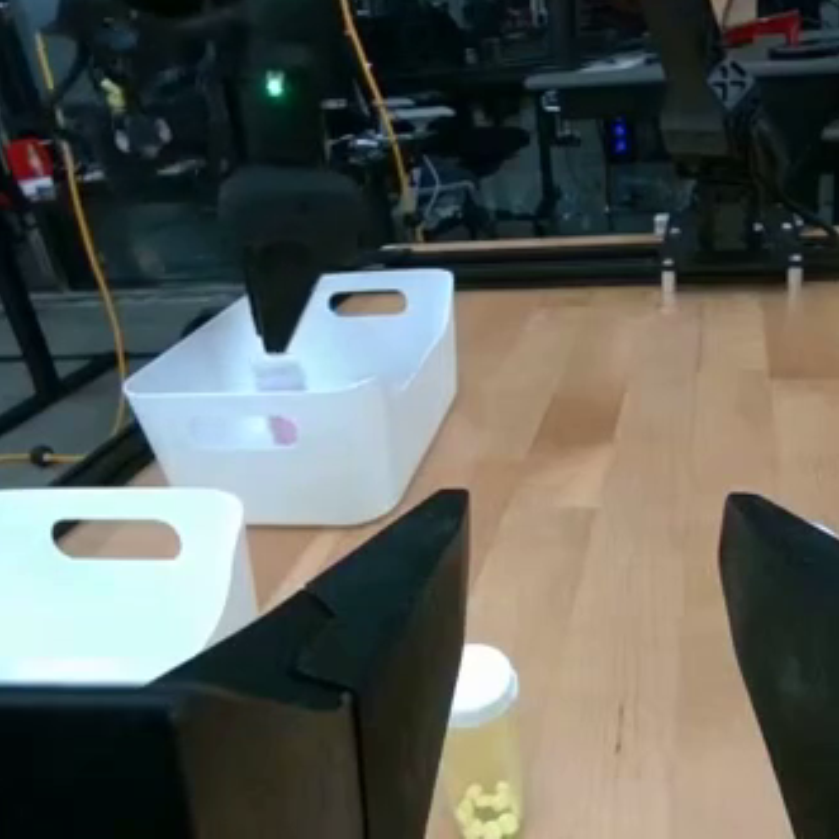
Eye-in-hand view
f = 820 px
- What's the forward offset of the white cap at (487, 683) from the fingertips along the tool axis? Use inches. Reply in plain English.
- 4.1 in more.
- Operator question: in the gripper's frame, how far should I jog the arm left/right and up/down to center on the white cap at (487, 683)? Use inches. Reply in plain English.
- To center the white cap at (487, 683) on the tool axis, the gripper moves 0.9 in left and 4.3 in down.
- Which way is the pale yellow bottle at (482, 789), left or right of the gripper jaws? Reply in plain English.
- Left, that's it.
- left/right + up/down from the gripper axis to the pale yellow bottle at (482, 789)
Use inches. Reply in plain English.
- It's 1.0 in left and 5.9 in down in the gripper's frame.
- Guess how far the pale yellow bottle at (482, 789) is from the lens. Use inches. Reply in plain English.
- I'd say 10.2 in.
